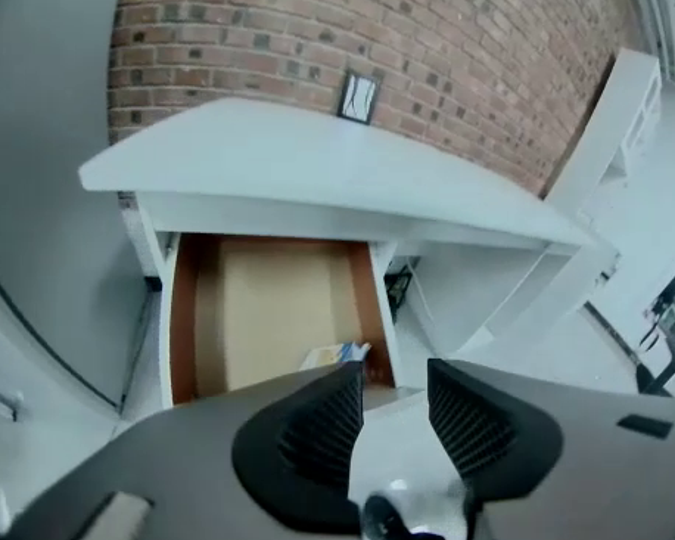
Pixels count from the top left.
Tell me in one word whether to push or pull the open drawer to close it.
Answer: Push
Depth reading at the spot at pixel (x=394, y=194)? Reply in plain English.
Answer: Maybe 23 cm.
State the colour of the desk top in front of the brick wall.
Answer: The desk top is white.
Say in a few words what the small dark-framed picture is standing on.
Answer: The desk top
